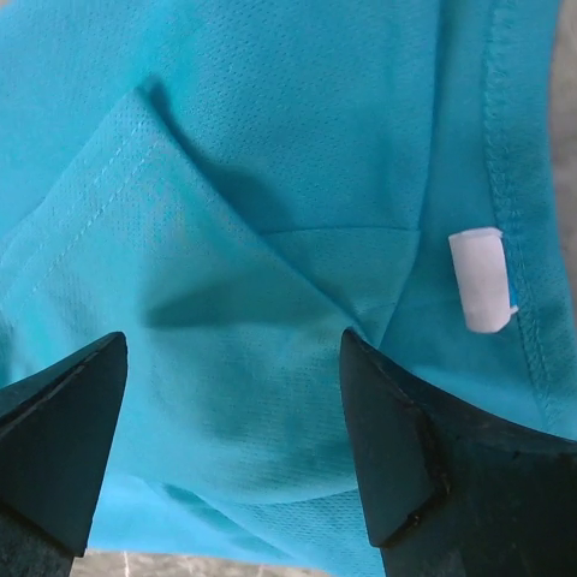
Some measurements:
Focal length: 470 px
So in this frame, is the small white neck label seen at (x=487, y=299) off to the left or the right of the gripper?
right
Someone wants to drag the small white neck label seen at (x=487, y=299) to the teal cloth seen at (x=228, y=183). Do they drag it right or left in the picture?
left
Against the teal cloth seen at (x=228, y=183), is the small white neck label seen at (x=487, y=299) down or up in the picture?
down
